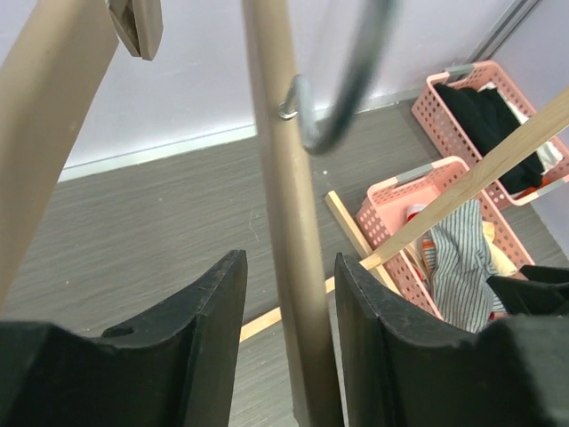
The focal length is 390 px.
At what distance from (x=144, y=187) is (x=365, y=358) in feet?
1.93

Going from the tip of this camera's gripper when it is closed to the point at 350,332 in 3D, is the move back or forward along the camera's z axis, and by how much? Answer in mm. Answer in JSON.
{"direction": "back", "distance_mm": 47}

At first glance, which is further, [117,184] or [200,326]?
[117,184]

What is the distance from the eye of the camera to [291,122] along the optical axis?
107mm

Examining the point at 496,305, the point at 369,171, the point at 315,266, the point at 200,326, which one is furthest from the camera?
the point at 369,171

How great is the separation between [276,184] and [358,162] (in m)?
0.64

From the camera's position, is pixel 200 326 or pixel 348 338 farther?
pixel 348 338

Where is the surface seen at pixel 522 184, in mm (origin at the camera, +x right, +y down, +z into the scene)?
(435, -53, 687)

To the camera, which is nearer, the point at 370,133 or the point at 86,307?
the point at 86,307

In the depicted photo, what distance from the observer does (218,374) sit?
0.10 meters

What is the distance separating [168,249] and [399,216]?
0.40 m

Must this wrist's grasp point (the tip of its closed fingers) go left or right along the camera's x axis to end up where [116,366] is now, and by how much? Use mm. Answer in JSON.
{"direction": "left", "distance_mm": 23}

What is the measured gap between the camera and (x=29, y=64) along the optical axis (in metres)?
0.11

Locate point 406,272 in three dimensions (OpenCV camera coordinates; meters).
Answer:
(0.183, 0.088, 0.569)

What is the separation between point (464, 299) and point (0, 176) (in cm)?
58.0

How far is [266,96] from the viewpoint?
0.355 ft

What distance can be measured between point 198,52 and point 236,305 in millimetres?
474

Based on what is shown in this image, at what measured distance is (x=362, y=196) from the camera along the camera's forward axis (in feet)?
2.26

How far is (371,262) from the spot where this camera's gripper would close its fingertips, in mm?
467

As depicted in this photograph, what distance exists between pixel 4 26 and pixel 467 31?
2.440 ft

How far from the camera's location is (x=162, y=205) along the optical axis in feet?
1.99

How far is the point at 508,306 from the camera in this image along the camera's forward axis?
0.44m

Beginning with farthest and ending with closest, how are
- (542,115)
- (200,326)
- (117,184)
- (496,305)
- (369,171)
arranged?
1. (369,171)
2. (117,184)
3. (496,305)
4. (542,115)
5. (200,326)

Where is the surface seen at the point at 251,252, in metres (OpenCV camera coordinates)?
(-0.051, 0.060, 0.603)

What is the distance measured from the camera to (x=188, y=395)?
0.250ft

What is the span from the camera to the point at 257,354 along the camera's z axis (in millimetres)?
541

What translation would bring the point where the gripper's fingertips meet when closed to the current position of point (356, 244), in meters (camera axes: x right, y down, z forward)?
(0.118, 0.032, 0.487)
